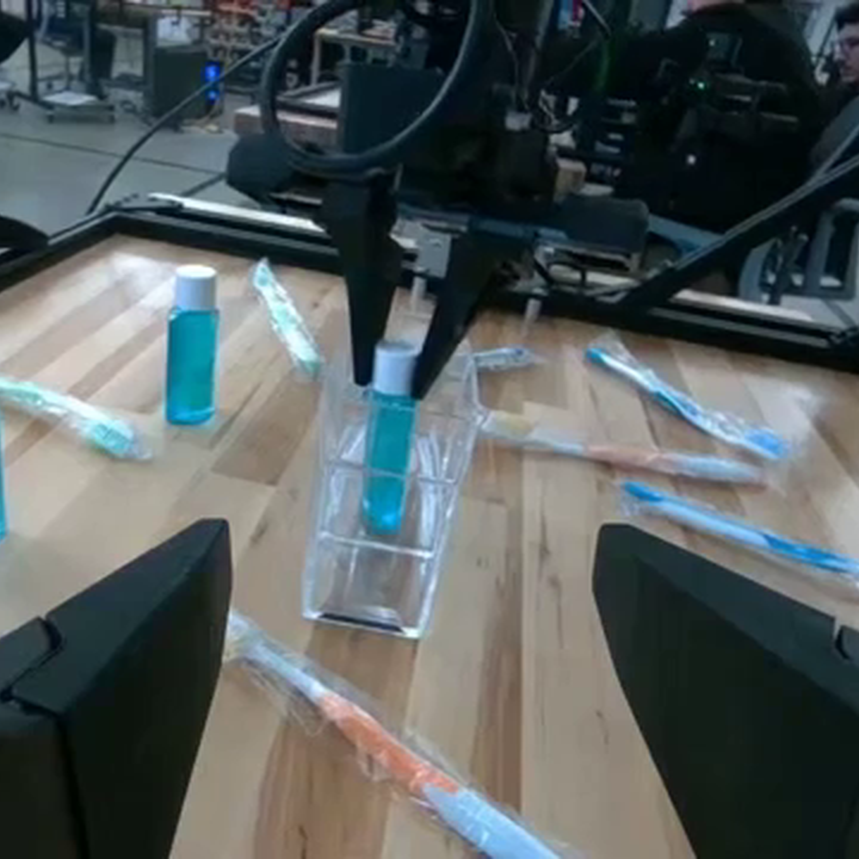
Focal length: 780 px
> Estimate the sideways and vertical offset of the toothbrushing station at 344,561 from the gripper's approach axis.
1.3 cm to the left, then 12.6 cm down
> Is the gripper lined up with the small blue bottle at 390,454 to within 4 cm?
no
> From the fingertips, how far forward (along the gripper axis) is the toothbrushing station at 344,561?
22.7 cm
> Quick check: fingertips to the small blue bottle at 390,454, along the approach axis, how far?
24.1 cm
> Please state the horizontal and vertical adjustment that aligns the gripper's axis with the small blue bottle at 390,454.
0.8 cm to the right, then 7.7 cm down
